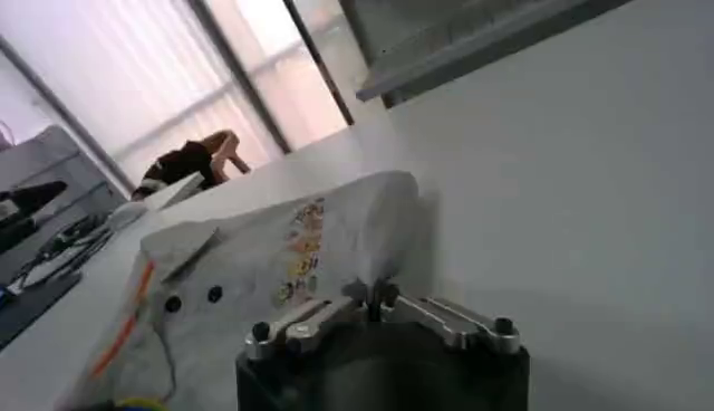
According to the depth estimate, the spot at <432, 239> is 0.26 meters from the camera.
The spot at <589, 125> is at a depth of 0.28 meters.
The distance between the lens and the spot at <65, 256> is 0.91 meters.
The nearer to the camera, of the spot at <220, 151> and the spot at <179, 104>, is the spot at <220, 151>.
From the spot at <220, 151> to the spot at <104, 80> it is 1.05 meters.
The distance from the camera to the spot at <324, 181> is 0.45 meters.
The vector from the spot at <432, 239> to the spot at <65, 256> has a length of 1.03 meters.
